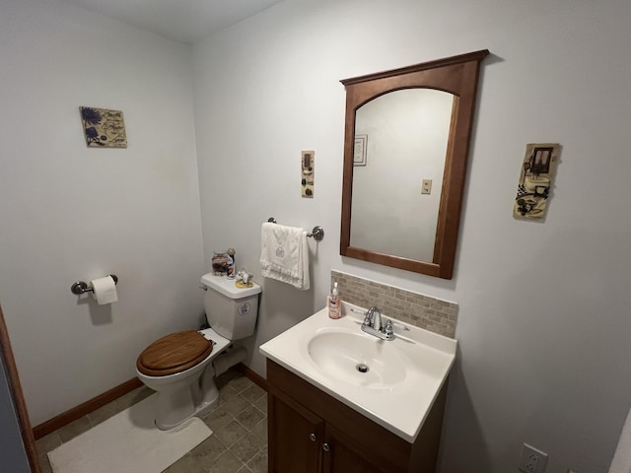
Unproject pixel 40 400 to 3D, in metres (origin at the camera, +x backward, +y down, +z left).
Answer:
(-1.64, 0.96, 1.60)

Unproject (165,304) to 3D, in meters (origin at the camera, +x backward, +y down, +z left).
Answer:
(-2.09, 0.50, 1.12)

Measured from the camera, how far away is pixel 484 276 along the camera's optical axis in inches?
41.1

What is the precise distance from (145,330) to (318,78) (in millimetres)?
2008

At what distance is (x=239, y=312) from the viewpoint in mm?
1807

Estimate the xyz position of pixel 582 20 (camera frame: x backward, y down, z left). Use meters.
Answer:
(-0.79, -0.61, -0.75)

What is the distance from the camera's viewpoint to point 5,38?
130 centimetres

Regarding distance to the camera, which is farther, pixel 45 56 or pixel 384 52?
pixel 45 56

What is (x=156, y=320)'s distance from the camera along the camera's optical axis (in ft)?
6.77

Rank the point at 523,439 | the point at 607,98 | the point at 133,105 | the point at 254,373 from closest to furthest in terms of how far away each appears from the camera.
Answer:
1. the point at 607,98
2. the point at 523,439
3. the point at 133,105
4. the point at 254,373

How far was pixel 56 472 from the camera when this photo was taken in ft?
4.75

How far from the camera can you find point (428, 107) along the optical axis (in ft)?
3.52

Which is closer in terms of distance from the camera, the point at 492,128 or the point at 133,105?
the point at 492,128

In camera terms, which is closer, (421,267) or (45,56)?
(421,267)

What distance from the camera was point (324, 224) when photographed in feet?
4.80

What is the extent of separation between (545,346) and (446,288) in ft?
1.17

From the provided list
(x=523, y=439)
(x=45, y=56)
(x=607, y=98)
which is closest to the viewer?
(x=607, y=98)

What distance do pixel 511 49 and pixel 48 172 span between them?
2.14 meters

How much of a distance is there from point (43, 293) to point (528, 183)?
2.34 m

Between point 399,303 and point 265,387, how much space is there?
132cm

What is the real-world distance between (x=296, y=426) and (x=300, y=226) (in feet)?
3.07

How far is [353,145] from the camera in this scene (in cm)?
127

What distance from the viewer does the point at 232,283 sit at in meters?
1.89
